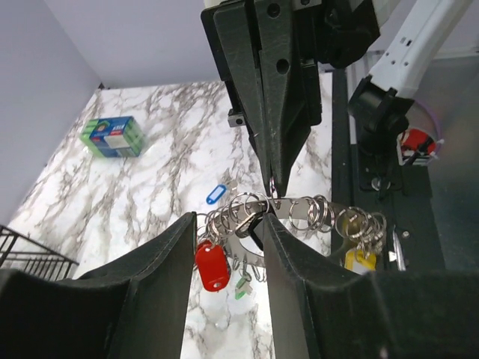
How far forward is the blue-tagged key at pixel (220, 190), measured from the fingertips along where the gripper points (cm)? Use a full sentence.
The forward distance from the fingertips along the gripper's pointing direction to the blue-tagged key at pixel (220, 190) is 28.3 centimeters.
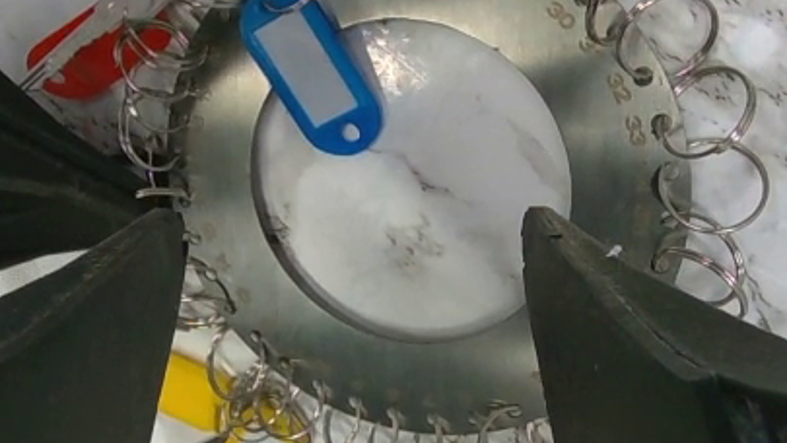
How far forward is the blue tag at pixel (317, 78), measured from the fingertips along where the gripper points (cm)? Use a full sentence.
The forward distance from the fingertips along the gripper's pointing direction to the blue tag at pixel (317, 78) is 5.6 centimeters.
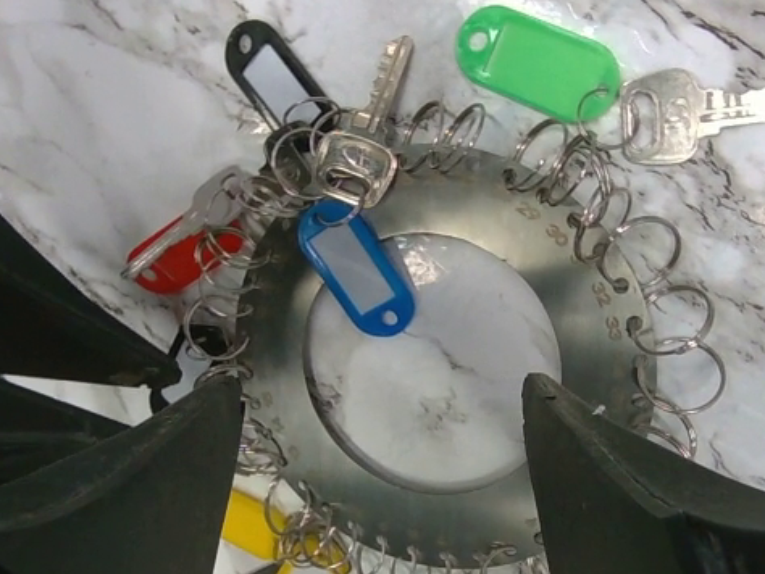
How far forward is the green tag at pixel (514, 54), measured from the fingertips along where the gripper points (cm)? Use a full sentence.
The forward distance from the fingertips along the gripper's pointing direction to the green tag at pixel (514, 54) is 9.2 centimeters.
